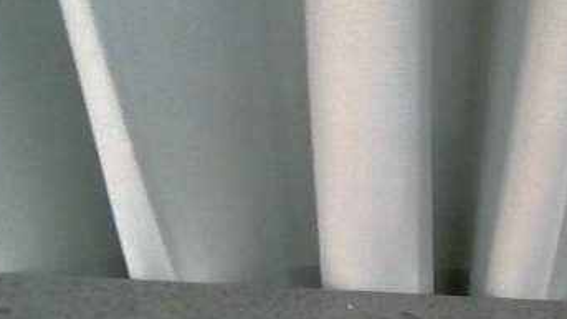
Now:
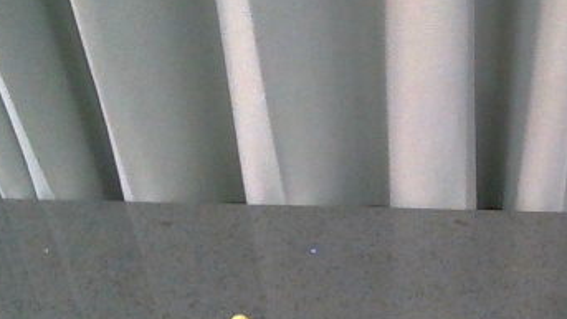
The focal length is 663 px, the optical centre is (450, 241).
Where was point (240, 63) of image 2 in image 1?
[96, 101]
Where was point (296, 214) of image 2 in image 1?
[190, 297]
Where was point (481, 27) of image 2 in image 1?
[443, 58]
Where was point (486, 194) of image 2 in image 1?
[448, 270]
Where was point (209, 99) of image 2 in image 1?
[69, 141]
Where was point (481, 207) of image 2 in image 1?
[441, 285]
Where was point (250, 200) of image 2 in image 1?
[132, 272]
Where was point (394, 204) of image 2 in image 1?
[325, 280]
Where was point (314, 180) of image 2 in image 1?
[215, 253]
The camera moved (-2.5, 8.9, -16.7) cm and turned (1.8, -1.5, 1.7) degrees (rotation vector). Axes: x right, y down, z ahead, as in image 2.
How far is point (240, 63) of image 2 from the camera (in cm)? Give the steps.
Match in image 1: (96, 101)
Lens distortion: small
Without the rotation = (96, 101) rotated by (-1.8, 1.5, -1.7) degrees = (116, 134)
Shift in x = 116 - 240 = -124 px
Pixels from centre = 116 - 450 = -334 px
Depth = (focal length * move right - pixels from centre * move ahead) / shift = (663 * (-2.5) - (-334) * (-16.7)) / (-124) = (-1657.5 - 5577.8) / (-124) = -7235.3 / (-124) = 58.3 cm
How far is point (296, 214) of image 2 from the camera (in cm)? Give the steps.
Match in image 1: (190, 297)
Lens distortion: small
Without the rotation = (190, 297) rotated by (-1.8, 1.5, -1.7) degrees = (211, 325)
Shift in y = 325 - 214 = 111 px
Pixels from centre = 325 - 241 = 84 px
Depth = (focal length * move down - pixels from centre * move ahead) / shift = (663 * 8.9 - 84 * (-16.7)) / 111 = (5900.7 - (-1402.8)) / 111 = 7303.5 / 111 = 65.8 cm
